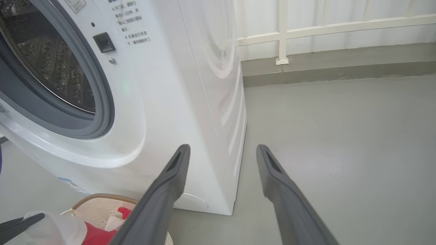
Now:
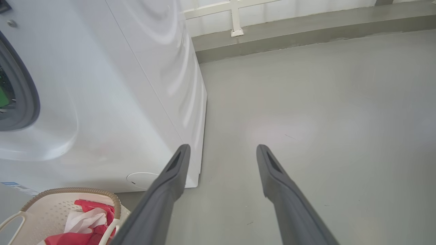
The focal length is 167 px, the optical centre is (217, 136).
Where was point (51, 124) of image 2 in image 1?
[117, 139]
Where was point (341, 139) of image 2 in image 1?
[395, 189]
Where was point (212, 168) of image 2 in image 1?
[246, 197]
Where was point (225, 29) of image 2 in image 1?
[269, 56]
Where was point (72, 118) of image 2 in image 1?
[137, 138]
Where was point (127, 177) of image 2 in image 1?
hidden
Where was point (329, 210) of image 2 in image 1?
out of view
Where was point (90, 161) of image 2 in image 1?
[141, 175]
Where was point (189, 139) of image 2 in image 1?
[230, 166]
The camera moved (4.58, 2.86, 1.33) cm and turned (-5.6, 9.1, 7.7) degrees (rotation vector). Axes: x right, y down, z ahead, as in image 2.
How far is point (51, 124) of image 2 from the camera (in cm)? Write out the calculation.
Match in image 1: (117, 139)
Lens distortion: too large to triangulate
Estimated depth ≈ 29.6 cm
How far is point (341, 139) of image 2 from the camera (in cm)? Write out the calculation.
Match in image 1: (395, 189)
Lens distortion: too large to triangulate
Estimated depth ≈ 49.9 cm
